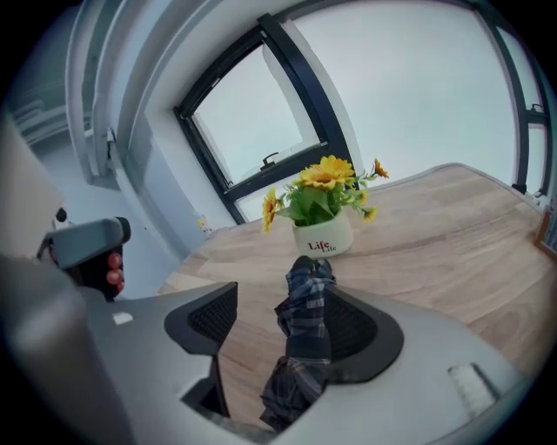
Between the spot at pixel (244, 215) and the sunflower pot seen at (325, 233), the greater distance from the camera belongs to the spot at pixel (244, 215).
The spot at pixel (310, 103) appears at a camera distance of 51.2 centimeters.
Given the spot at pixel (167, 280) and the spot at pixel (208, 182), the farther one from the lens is the spot at pixel (208, 182).
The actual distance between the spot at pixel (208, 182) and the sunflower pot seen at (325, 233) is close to 99.3 centimeters.
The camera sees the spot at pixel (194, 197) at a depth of 80.4 centimeters.
